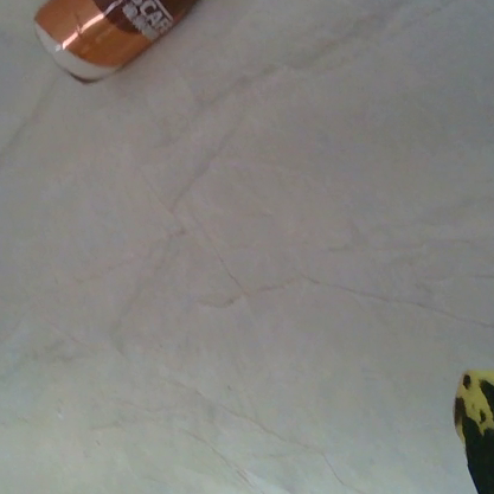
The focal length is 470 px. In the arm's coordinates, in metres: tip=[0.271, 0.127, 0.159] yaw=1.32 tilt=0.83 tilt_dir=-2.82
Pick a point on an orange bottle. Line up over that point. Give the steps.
Orange bottle: at (127, 0)
Going straight down, the gripper lands at: (385, 350)
Gap right in the picture ≈ -0.117 m
Gap up in the picture ≈ 0.200 m
Picture right, in the arm's axes = (cos(yaw), sin(yaw)) = (cos(1.32), sin(1.32)) = (0.248, 0.969)
Picture up, in the arm's axes = (-sin(yaw), cos(yaw)) = (-0.969, 0.248)
Move = gap right × picture right + gap up × picture up = -0.117 × (0.248, 0.969) + 0.200 × (-0.969, 0.248) = (-0.223, -0.064) m
Target = tip + move = (0.271, 0.127) + (-0.223, -0.064) = (0.048, 0.063) m
Length of the move = √((-0.223)² + (-0.064)²) = 0.232 m
Already lined up (within 0.02 m)? 0.232 ≥ 0.02, so no
